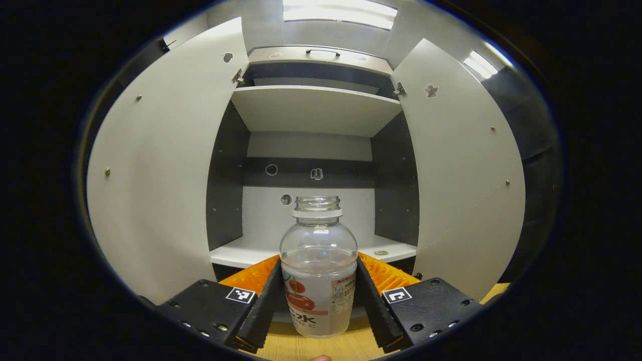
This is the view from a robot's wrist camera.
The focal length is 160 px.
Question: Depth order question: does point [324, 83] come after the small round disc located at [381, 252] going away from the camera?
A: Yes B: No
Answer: A

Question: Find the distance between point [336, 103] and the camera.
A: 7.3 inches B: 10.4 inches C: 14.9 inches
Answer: C

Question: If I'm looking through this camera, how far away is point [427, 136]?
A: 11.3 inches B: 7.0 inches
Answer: A

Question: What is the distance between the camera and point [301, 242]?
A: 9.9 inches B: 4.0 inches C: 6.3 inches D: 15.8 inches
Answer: B

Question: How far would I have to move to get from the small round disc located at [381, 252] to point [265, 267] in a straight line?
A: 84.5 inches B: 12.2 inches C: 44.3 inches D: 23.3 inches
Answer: B

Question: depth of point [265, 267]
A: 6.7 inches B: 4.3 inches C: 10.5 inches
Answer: B

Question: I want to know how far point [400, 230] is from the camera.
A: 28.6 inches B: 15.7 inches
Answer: B

